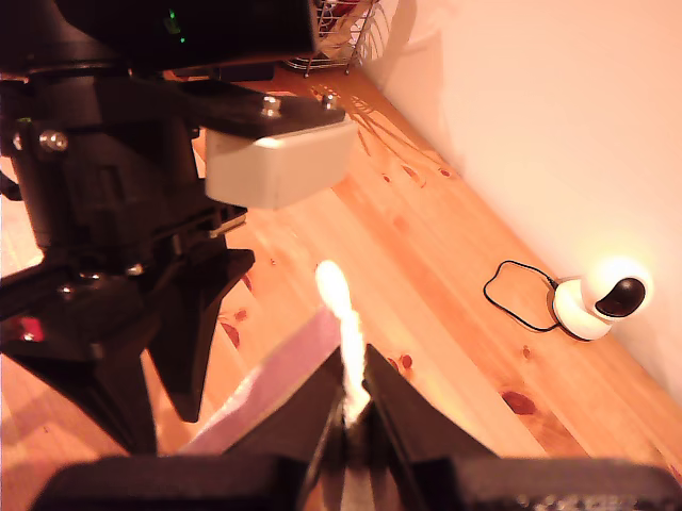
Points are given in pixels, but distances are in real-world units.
- I'd like to know the distance between pixel column 70, row 92 and pixel column 412, row 341. No need to be exact.
- 47 cm
- what is distance of pixel column 629, row 265 to the camera
No need to be exact.
- 60 cm
- does pixel column 521, row 242 sit further than 180 cm away from the lens
Return a boolean.
- false
- Does the camera see pixel column 617, row 104 at a greater distance than pixel column 525, row 172? Return a boolean.
- false
- At what distance from the camera does pixel column 412, row 341 appear? No need to be exact.
- 57 cm
- What is the depth value of pixel column 59, row 289? No need to be exact.
- 17 cm
- Are the camera and pixel column 70, row 92 more than 8 cm apart? Return a boolean.
- true
- Distance, pixel column 617, row 104 to pixel column 525, row 172? No need to be exact.
- 15 cm
